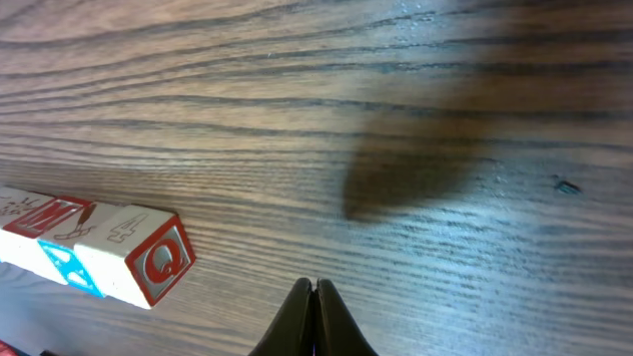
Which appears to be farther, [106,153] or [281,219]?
[106,153]

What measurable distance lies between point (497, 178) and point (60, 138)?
0.582 ft

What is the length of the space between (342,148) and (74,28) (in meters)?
0.101

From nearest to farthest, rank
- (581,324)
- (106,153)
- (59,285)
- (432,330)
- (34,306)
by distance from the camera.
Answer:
(581,324) < (432,330) < (106,153) < (59,285) < (34,306)

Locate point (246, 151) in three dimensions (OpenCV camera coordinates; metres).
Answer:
(-0.023, -0.009, 0.108)

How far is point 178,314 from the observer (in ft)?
0.654

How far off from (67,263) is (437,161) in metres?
0.159

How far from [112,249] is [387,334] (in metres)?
0.113

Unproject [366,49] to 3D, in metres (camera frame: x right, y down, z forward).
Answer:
(0.012, -0.030, 0.077)

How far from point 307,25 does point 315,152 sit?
3.5cm

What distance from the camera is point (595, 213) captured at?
7.6cm

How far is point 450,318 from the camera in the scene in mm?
112

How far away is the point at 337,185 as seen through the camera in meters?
0.101

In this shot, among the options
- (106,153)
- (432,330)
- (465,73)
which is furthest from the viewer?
(106,153)

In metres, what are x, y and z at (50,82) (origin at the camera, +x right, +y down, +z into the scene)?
(-0.108, -0.039, 0.129)

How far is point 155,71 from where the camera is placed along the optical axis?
0.343ft

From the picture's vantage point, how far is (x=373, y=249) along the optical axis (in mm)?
109

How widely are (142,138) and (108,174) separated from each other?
0.128ft

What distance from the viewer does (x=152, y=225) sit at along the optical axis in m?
0.136

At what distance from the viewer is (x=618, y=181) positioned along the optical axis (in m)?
0.071

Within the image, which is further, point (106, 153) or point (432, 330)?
point (106, 153)

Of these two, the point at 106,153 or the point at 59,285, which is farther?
the point at 59,285

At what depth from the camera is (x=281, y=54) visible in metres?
0.085
